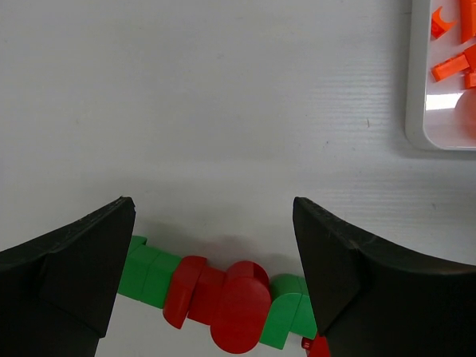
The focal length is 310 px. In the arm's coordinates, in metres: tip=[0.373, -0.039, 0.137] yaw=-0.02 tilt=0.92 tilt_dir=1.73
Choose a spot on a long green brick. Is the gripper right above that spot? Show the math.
Long green brick: pixel (285, 287)
Where the gripper would land: (249, 190)
Offset right in the picture ≈ 0.031 m
Offset up in the picture ≈ -0.074 m
Picture right, in the arm's axes = (cos(yaw), sin(yaw)) = (cos(-0.02), sin(-0.02)) = (1.000, -0.020)
Picture up, in the arm's axes = (-sin(yaw), cos(yaw)) = (0.020, 1.000)
Move = offset right × picture right + offset up × picture up = 0.031 × (1.000, -0.020) + (-0.074) × (0.020, 1.000) = (0.030, -0.075) m
New position = tip + move = (0.373, -0.039) + (0.030, -0.075) = (0.403, -0.114) m
Distance to move = √(0.030² + (-0.075)²) = 0.081 m
Lined up (within 0.02 m)? 0.081 ≥ 0.02, so no
